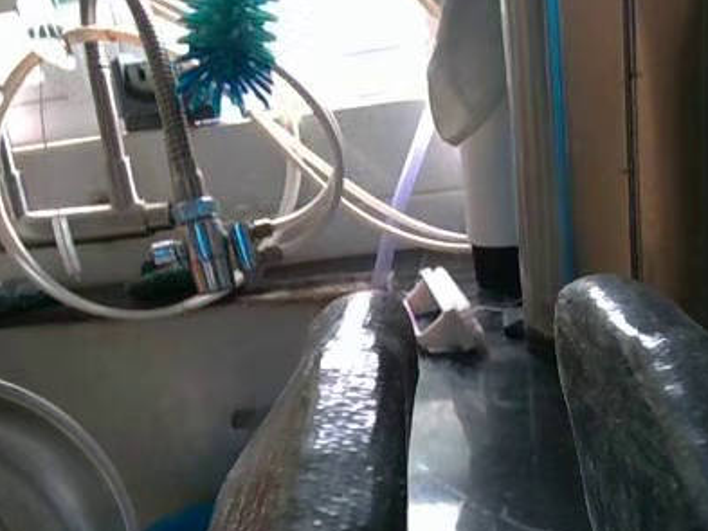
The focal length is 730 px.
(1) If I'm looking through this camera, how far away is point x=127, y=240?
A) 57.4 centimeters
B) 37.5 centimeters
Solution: A
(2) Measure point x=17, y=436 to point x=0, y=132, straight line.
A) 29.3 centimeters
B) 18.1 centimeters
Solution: A
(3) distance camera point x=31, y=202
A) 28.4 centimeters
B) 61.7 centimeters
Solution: B
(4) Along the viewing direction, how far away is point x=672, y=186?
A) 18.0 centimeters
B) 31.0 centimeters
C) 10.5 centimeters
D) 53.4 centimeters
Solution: B
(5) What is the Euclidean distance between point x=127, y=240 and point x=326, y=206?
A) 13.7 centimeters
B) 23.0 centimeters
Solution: B
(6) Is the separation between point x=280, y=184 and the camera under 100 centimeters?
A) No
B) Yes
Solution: B
